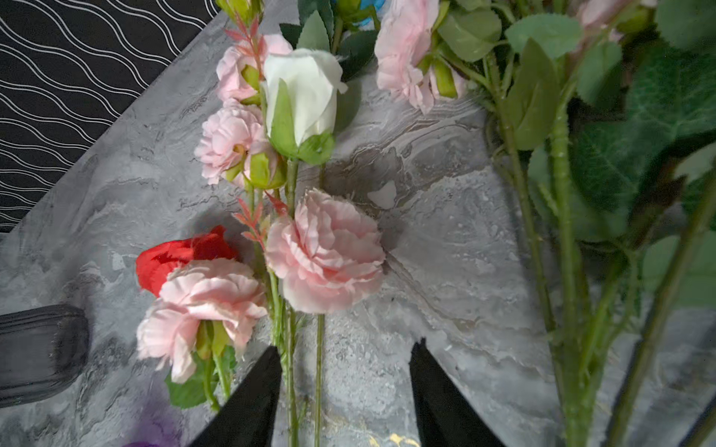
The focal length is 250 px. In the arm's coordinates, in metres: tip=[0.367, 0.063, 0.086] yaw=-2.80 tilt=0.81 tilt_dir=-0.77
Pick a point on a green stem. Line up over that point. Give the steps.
Green stem: pixel (640, 357)
Going straight down, the gripper lands at: (398, 330)
Offset right in the picture ≈ 0.112 m
Offset up in the picture ≈ -0.003 m
Picture right, in the arm's axes = (cos(yaw), sin(yaw)) = (cos(-2.80), sin(-2.80)) = (-0.942, -0.335)
Picture up, in the arm's axes = (-sin(yaw), cos(yaw)) = (0.335, -0.942)
Move = offset right * picture right + offset up * picture up = 0.112 * (-0.942, -0.335) + (-0.003) * (0.335, -0.942) = (-0.107, -0.035) m
Target = tip + move = (0.367, 0.063) + (-0.107, -0.035) = (0.260, 0.028) m
Length of the move = sqrt((-0.107)^2 + (-0.035)^2) = 0.113 m
Already lined up (within 0.02 m)? 0.113 >= 0.02, so no
